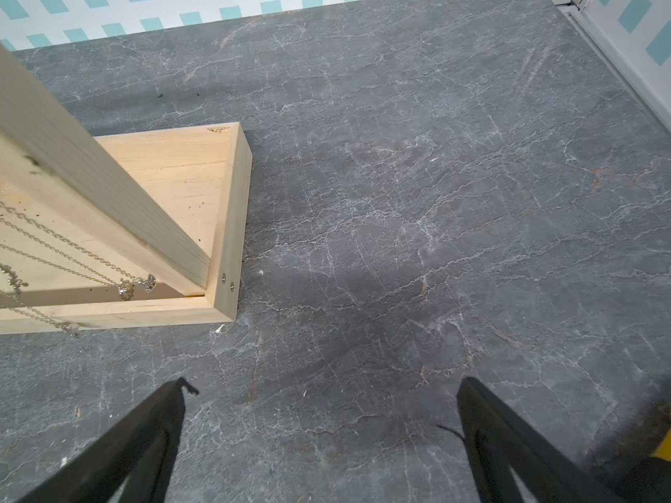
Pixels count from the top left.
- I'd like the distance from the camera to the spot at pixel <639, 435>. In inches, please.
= 6.6
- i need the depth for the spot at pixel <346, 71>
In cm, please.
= 32.2
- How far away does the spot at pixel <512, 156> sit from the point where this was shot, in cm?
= 25.8
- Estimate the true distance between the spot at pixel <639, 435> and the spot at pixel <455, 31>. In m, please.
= 0.389
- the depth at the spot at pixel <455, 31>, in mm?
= 345
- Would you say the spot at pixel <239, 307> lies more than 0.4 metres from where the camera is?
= No.
